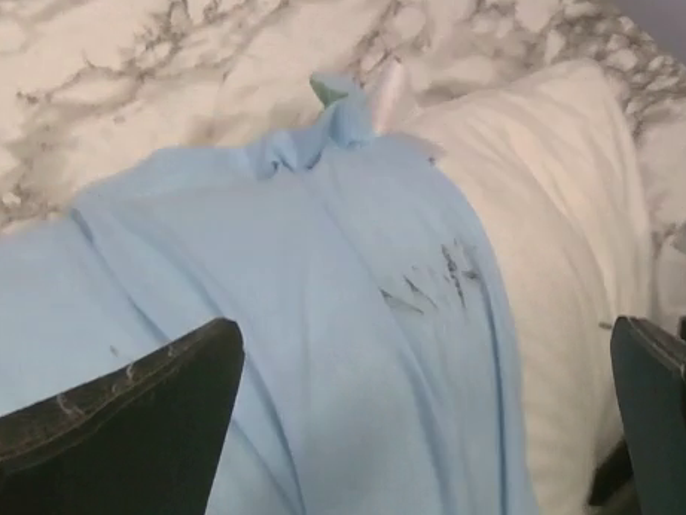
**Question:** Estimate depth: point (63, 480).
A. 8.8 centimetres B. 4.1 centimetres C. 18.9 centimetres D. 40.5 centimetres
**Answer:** A

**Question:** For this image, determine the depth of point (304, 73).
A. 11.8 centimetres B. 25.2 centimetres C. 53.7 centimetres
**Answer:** C

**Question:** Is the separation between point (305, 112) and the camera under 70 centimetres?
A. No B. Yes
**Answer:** B

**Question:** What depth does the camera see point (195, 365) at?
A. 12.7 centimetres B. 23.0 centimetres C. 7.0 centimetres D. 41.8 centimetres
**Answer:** A

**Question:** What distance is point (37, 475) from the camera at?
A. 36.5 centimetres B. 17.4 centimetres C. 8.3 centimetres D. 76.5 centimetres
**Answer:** C

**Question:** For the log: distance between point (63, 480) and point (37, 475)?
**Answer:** 0.5 centimetres.

